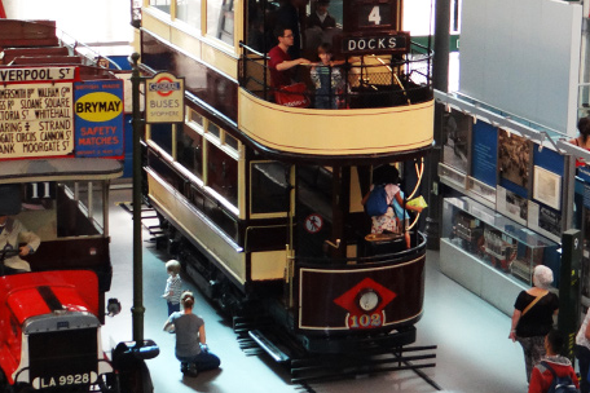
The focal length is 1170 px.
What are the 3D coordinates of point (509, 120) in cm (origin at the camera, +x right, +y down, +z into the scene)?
(256, -90, 1388)

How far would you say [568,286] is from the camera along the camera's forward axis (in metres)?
10.4

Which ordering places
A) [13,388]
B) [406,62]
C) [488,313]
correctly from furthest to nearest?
[488,313] > [406,62] > [13,388]

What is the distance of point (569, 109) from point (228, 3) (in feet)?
13.9

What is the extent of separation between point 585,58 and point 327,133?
602 inches

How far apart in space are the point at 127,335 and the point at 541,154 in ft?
16.7

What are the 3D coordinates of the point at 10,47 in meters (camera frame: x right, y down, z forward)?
(-3.58, -1.88, 14.71)

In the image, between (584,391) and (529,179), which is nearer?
(584,391)

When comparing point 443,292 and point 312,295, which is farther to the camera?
point 443,292

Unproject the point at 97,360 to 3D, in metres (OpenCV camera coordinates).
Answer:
(-1.64, 1.36, 9.74)

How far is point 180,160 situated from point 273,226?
2759 millimetres

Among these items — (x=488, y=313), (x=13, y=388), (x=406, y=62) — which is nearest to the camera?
(x=13, y=388)

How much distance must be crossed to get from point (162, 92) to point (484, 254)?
526cm

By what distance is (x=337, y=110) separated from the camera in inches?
434

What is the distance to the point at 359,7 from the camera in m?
11.3

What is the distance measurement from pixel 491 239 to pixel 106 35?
10162mm

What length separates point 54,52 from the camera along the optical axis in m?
13.1

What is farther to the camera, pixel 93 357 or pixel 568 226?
pixel 568 226

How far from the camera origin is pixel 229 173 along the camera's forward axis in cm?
1286

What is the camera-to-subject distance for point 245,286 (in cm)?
1244

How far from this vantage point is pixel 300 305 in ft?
38.5

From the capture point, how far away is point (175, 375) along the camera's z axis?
1201 centimetres

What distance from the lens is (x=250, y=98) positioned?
11.8 m
